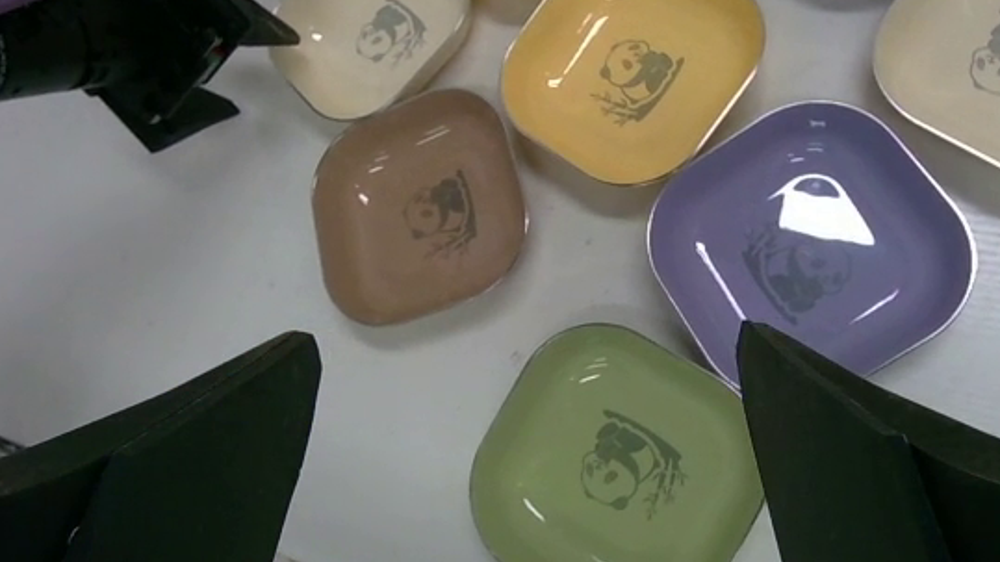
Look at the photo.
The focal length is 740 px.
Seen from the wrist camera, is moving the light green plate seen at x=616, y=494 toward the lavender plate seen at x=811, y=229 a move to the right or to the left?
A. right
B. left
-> A
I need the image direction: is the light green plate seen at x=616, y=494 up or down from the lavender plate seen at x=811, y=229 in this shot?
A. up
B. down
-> B
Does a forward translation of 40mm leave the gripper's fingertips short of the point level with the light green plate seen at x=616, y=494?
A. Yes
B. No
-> A
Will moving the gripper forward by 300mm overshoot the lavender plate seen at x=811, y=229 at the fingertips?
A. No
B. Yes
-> B
